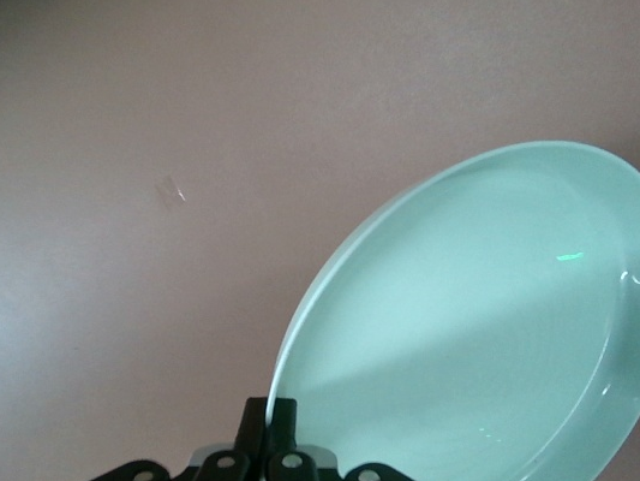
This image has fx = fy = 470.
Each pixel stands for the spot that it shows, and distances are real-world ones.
Question: Distance of pixel (635, 251) relative to pixel (624, 229)? Answer in a sentence.
Answer: The distance is about 0.5 inches.

Question: In this picture, how far from the camera is pixel (624, 229)? Tell me briefly.
Answer: Roughly 7.2 inches from the viewpoint.

Question: does the camera sit more than 30 inches from pixel (240, 297)
Answer yes or no.
Answer: no

Question: depth from camera for pixel (154, 160)
Answer in a sentence.
Answer: I'd say 17.1 inches.

Question: Could you estimate how far pixel (393, 387) is from the camera? Tell me briefly.
Answer: Roughly 7.0 inches from the viewpoint.

Question: distance pixel (393, 387) and pixel (527, 352)
Tell me briefly.
Answer: Somewhere around 2.4 inches.

Question: how far away is pixel (154, 160) from pixel (501, 310)
Tell me briefly.
Answer: approx 14.0 inches

